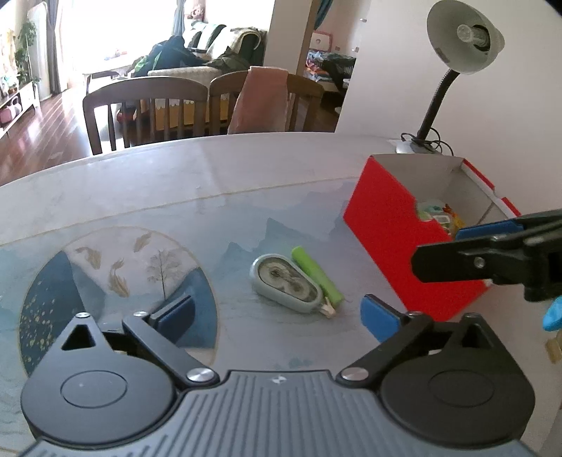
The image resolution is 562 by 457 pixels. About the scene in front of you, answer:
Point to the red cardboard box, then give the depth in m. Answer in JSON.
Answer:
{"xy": [393, 229], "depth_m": 0.284}

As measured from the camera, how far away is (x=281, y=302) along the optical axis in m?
0.26

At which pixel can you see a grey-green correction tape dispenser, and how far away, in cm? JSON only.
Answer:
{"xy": [286, 283], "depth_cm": 26.7}

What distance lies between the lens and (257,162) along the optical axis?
0.44 m

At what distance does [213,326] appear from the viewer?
0.24 meters

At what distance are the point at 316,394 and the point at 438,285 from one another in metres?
0.24

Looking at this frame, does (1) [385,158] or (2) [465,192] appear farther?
(2) [465,192]

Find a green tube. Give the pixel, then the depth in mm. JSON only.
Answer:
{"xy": [316, 274], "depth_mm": 280}

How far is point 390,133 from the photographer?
0.89 m

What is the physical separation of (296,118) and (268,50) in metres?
1.00

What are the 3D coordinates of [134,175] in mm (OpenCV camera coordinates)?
(-226, -94, 365)

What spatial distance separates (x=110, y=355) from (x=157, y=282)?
8.30 inches

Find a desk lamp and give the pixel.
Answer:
[464,39]

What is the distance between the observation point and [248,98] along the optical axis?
84.8 cm

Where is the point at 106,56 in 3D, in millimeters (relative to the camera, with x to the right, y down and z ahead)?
(-2385, -2488, 2432)

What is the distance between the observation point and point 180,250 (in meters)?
0.29

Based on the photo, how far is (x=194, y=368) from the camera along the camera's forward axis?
0.06 meters

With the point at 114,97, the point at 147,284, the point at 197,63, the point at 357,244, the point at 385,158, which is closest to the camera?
the point at 147,284

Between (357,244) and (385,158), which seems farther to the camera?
(357,244)

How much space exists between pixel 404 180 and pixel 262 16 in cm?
194.1

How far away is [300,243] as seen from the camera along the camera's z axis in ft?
1.08
